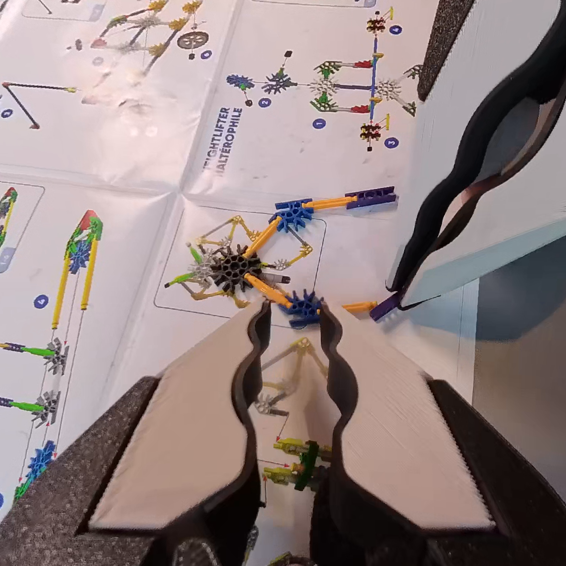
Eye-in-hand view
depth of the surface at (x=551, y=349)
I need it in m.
0.143 m
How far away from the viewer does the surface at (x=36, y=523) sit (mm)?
60 mm
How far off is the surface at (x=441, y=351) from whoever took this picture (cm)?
14.9 cm
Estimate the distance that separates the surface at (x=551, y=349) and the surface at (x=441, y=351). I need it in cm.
4.2 cm
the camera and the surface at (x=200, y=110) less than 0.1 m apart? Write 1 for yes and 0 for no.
0
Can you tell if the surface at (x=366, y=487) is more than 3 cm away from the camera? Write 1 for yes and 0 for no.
1
